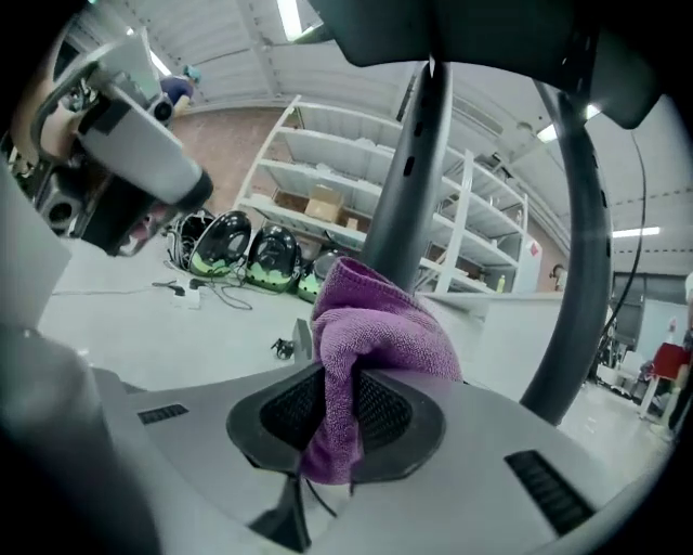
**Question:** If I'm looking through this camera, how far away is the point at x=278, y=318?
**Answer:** 26.0 inches

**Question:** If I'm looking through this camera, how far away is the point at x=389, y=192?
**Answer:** 4.8 inches

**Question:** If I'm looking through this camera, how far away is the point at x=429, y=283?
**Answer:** 78.6 inches

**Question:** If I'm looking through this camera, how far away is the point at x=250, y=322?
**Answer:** 20.7 inches

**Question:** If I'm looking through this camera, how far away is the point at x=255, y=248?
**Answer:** 36.2 inches

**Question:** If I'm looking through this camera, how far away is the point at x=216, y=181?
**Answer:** 74.4 inches

